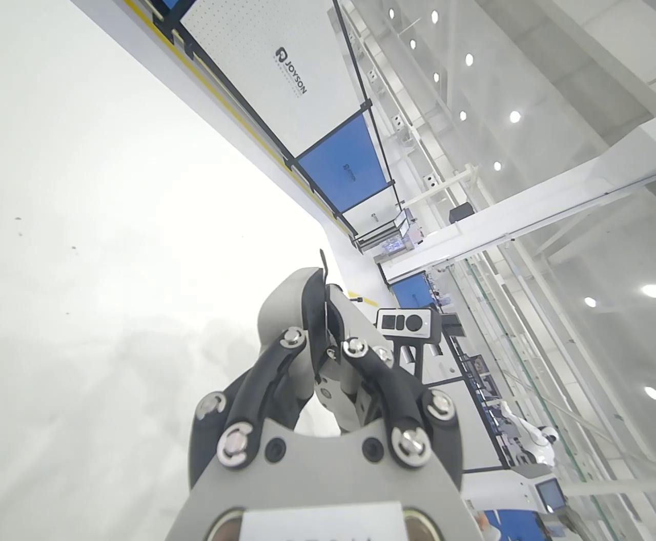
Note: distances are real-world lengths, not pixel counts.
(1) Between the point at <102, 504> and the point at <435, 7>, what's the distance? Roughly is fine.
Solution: 580 cm
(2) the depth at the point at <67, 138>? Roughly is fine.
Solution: 18 cm
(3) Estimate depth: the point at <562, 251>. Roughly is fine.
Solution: 342 cm
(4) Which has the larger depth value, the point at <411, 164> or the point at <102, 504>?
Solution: the point at <411, 164>
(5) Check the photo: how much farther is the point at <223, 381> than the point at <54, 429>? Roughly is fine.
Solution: 10 cm
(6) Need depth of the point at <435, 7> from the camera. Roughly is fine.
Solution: 354 cm
